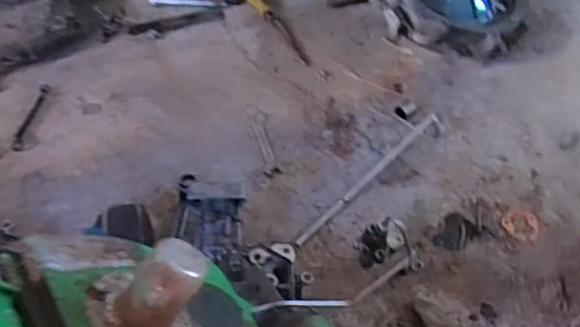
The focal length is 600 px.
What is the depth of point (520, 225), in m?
0.828
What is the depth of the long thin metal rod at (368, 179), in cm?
86.9
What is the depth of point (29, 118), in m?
0.996
